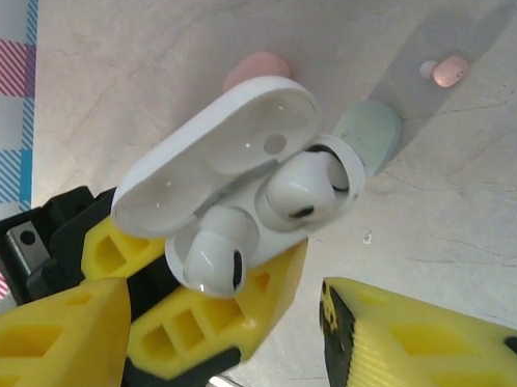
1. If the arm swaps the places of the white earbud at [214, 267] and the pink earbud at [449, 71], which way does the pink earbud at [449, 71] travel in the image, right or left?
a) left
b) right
a
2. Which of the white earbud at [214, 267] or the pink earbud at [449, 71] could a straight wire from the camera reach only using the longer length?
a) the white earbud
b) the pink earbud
b
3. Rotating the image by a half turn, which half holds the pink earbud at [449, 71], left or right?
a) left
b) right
a
